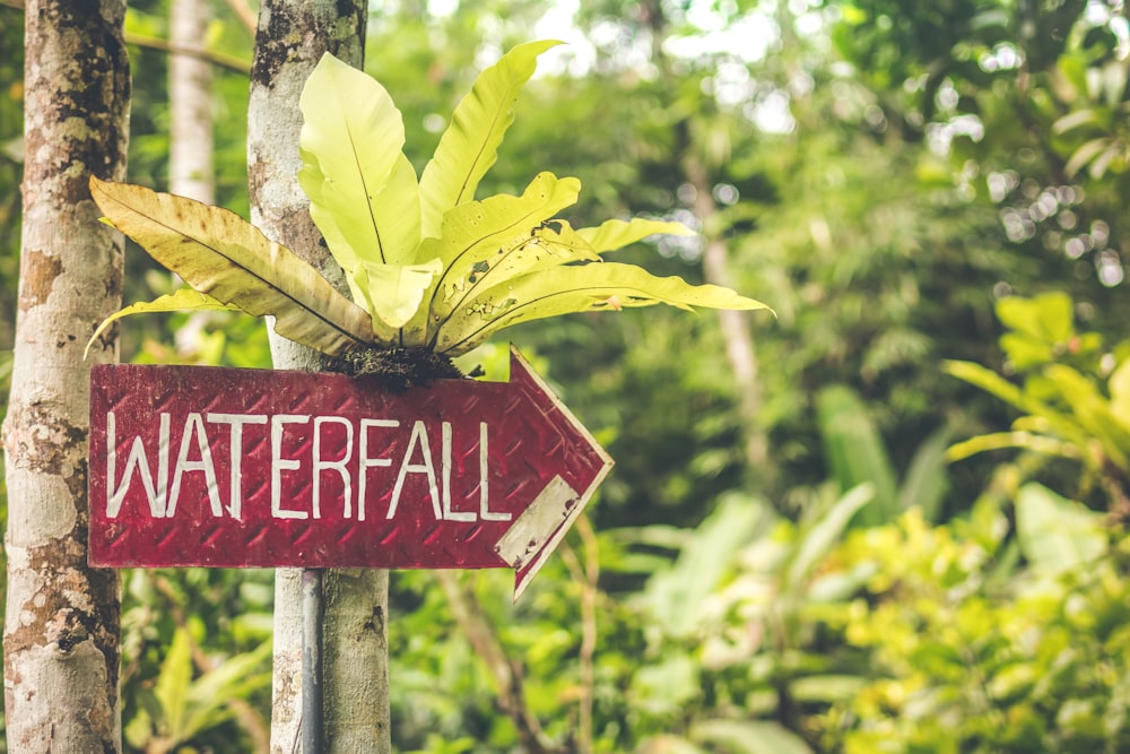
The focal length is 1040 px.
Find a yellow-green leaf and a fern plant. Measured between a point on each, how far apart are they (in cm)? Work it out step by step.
Yellow-green leaf: at (575, 299), depth ≈ 124.2 cm
Fern plant: at (402, 231), depth ≈ 120.5 cm
Gap across the image ≈ 21.4 cm
Depth gap = 124.2 - 120.5 = 3.7 cm
Straight-line distance = √(gap across the image² + depth gap²) = √(21.4² + 3.7²) = 21.7 cm
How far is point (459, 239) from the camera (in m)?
1.180
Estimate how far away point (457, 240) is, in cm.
118.2
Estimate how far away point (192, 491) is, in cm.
118.1
